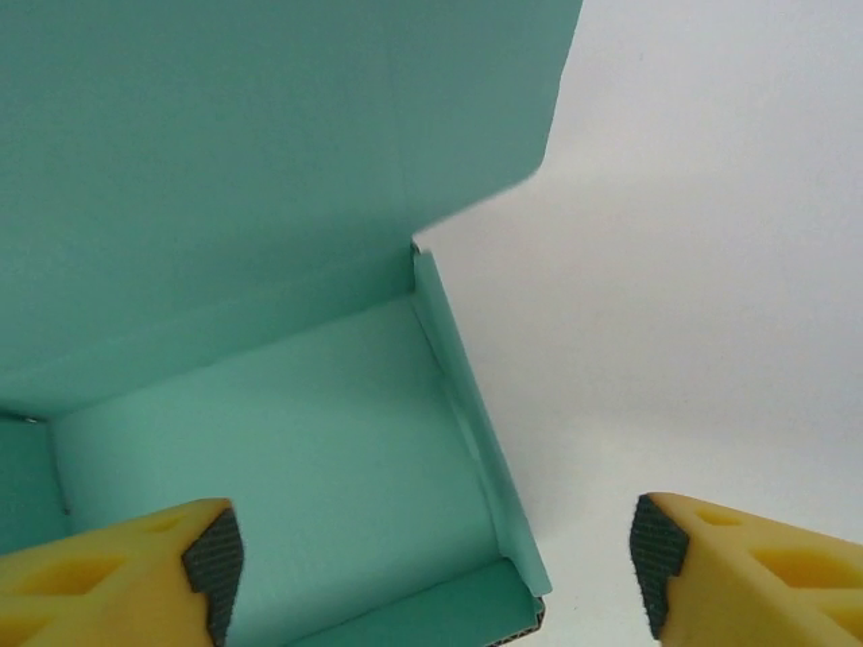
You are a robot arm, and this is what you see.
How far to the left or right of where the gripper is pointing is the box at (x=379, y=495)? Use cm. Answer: Something like 2.0 cm to the left.
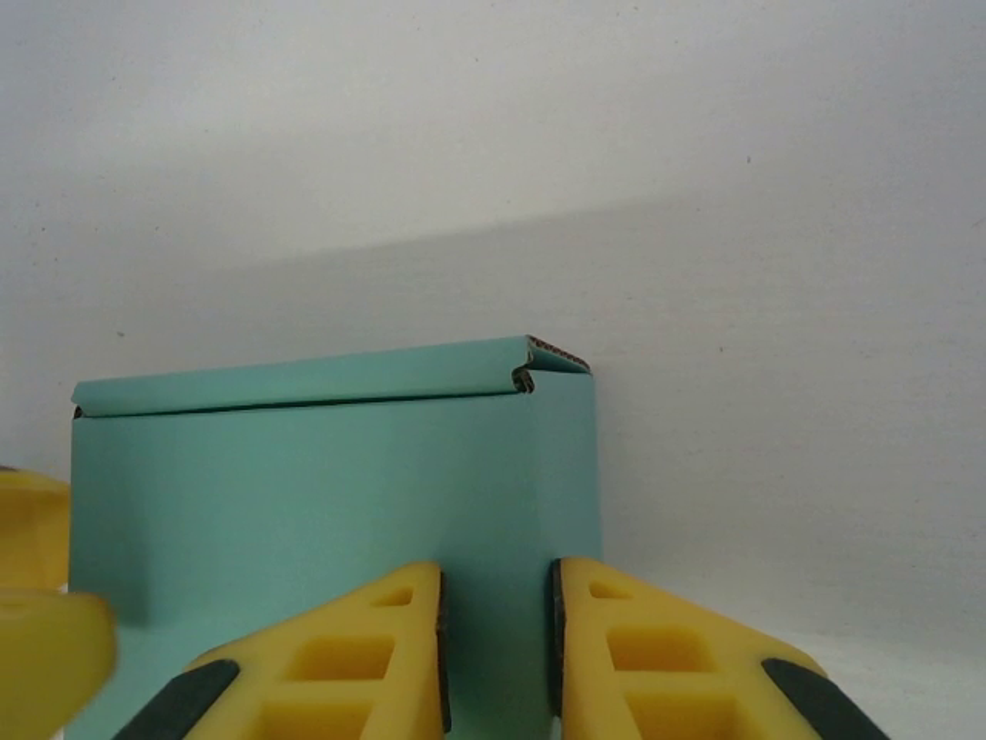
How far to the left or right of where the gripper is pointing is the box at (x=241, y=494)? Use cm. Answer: Something like 4.5 cm to the left.
